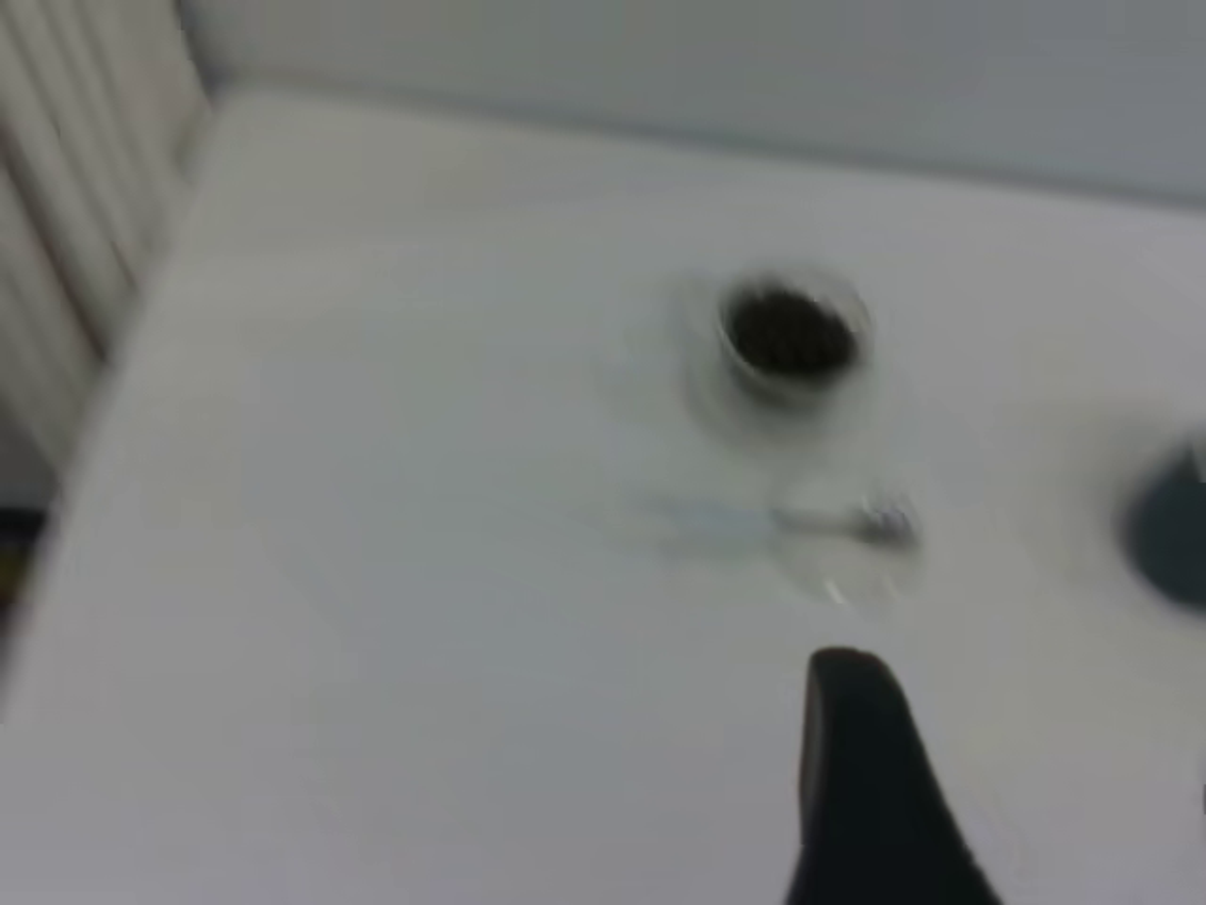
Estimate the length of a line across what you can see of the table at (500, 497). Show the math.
True size ≈ 60.0 cm
Edges: (66, 497), (1131, 497)
Apparent size = 1131 − 66 = 1065 px
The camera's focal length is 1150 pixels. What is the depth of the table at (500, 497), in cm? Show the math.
Depth = focal length × true size ÷ apparent size = 1150 × 60.0 ÷ 1065 = 64.8 cm
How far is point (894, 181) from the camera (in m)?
0.794
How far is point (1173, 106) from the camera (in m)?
0.754
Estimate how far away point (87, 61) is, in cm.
67.6
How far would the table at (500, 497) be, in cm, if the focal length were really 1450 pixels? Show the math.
Depth = focal length × true size ÷ apparent size = 1450 × 60.0 ÷ 1065 = 81.7 cm
